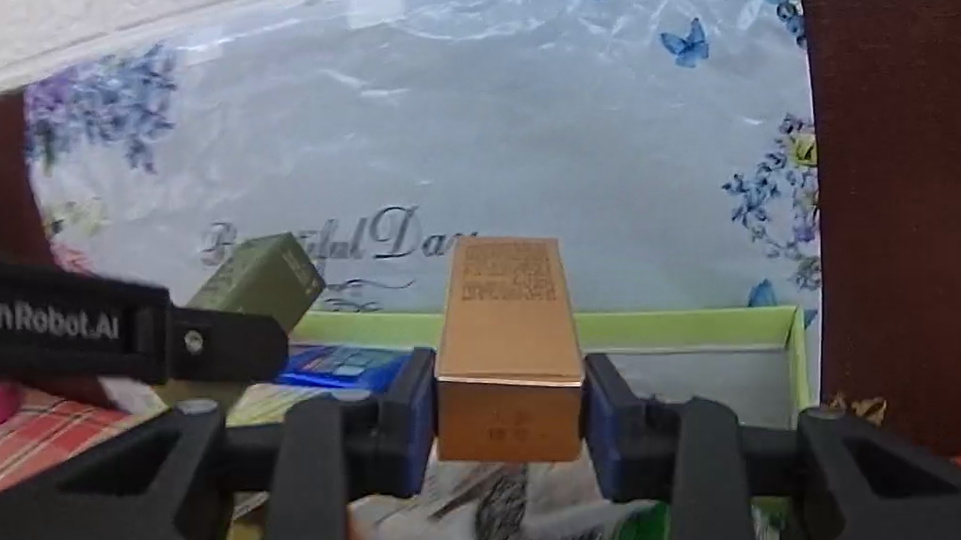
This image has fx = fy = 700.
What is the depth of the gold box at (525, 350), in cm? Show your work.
Physical size ≈ 2.7 cm
Opposite edges: (438, 350), (580, 350)
Apparent size = 580 - 438 = 142 px
Depth = focal length * physical size / apparent size = 700 * 2.7 / 142 = 13.3 cm
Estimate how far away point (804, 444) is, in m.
0.08
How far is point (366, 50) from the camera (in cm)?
31.8
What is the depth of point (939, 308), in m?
0.27
